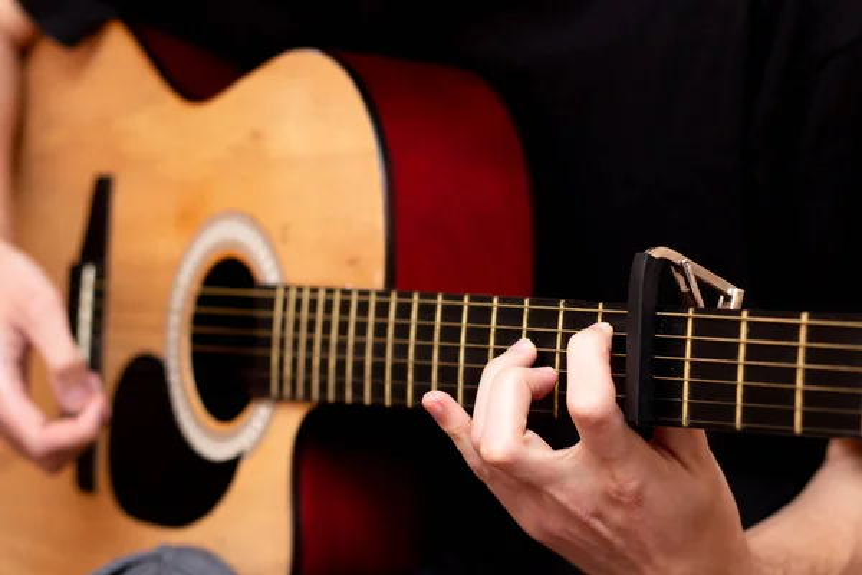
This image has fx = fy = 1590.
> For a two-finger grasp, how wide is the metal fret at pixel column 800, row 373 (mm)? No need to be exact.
3
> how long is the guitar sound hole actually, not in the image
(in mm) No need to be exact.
90
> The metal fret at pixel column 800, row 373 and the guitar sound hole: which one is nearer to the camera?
metal fret
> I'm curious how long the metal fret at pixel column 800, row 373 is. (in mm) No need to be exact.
48
